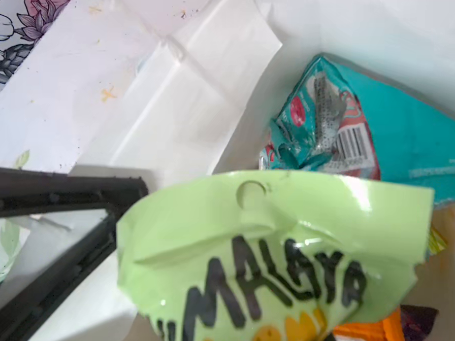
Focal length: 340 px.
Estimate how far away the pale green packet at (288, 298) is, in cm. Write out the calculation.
True size: about 6.2 cm
Opposite edges: (129, 298), (402, 298)
Size in pixels = 402 - 129 = 273 px
Depth = focal length * true size / size in pixels = 340 * 6.2 / 273 = 7.7 cm
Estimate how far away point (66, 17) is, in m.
0.495
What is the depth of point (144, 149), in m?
0.131
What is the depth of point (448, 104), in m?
0.162
